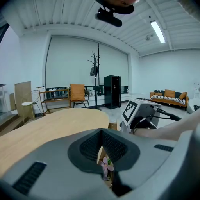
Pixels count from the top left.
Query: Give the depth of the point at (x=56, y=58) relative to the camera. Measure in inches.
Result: Roughly 52 in from the viewpoint.
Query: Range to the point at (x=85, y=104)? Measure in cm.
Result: Somewhere near 181 cm.
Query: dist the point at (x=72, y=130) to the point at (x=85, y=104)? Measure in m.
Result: The distance is about 1.58 m.
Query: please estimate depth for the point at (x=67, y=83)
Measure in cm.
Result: Depth: 163 cm.
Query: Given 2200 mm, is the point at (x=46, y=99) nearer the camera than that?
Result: Yes
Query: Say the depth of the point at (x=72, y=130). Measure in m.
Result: The point at (x=72, y=130) sits about 0.26 m away.
